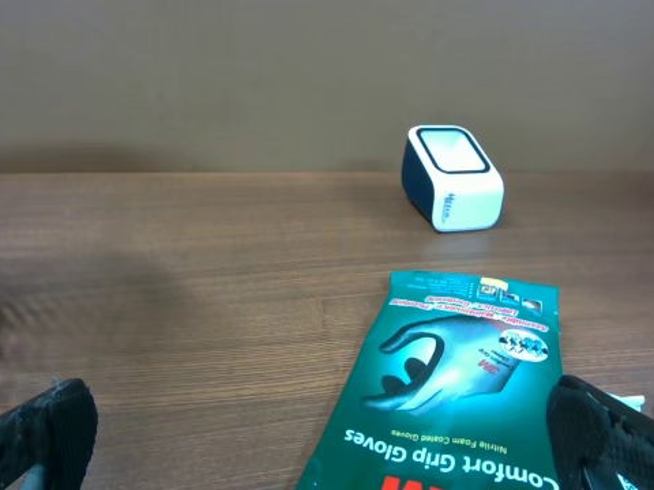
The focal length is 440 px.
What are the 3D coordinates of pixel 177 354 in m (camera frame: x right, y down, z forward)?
(-0.108, 0.079, 0.318)

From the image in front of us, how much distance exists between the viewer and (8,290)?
0.36m

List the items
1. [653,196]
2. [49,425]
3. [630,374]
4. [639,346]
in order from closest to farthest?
[49,425] < [630,374] < [639,346] < [653,196]

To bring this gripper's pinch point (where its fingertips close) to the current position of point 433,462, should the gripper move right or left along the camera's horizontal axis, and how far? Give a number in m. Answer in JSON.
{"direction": "right", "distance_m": 0.059}

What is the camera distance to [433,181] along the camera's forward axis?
1.574 ft

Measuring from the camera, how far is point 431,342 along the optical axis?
0.31 meters

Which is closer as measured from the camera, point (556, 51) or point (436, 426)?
point (436, 426)

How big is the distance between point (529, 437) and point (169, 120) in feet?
1.67

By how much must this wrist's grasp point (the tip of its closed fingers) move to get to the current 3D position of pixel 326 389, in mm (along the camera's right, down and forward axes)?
(1, 65, 205)

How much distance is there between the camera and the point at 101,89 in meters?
0.52

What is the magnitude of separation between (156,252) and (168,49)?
0.25 m

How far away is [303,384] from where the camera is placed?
0.30 meters

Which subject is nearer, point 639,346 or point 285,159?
point 639,346

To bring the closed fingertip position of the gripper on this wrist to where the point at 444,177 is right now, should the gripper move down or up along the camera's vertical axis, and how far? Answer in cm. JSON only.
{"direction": "up", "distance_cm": 10.7}

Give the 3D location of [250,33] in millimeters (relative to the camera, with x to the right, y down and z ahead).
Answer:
(-90, -247, 514)

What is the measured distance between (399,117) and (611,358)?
38.8 cm

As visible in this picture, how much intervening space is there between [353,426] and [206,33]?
455mm

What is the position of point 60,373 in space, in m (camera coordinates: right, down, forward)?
(-0.180, 0.087, 0.295)

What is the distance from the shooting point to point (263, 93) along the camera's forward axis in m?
0.55

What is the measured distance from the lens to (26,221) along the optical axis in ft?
1.49

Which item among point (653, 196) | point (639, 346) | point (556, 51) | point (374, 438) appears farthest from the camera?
point (653, 196)

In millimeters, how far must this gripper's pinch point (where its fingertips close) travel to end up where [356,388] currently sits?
200

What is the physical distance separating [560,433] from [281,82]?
53.1 centimetres

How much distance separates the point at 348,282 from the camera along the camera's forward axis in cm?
40.8

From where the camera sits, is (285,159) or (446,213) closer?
(446,213)

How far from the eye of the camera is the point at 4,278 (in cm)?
37.4

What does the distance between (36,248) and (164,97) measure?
23.3 centimetres
